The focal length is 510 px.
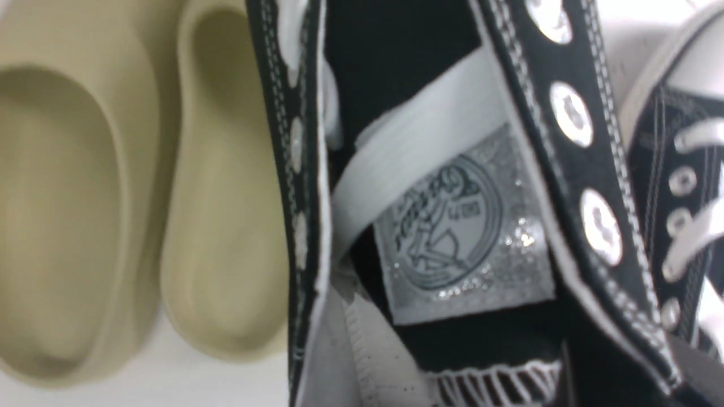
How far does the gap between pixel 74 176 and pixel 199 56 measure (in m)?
0.10

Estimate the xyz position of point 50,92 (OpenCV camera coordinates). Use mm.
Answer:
(-163, -61, 261)

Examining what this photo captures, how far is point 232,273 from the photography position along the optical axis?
27.3 cm

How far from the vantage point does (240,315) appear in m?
0.28

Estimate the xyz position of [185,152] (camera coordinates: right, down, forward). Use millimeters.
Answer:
(-95, -30, 260)

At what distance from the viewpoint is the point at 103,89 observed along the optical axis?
8.74 inches

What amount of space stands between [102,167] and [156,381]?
0.400ft

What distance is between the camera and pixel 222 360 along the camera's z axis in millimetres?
284

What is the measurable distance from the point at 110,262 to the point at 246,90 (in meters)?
0.12

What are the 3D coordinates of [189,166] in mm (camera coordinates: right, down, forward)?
(-93, -24, 260)

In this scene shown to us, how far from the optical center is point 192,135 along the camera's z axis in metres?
0.26

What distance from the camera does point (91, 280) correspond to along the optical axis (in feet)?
0.92

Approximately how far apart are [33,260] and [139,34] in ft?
0.45

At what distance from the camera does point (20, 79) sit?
0.24 meters

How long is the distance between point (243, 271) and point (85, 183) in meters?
0.10

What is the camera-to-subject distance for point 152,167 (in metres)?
0.25

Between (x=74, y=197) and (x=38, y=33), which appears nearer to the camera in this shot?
(x=38, y=33)

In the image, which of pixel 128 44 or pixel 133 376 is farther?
pixel 133 376

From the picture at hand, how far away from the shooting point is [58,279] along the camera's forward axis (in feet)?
0.93

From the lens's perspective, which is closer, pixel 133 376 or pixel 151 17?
pixel 151 17
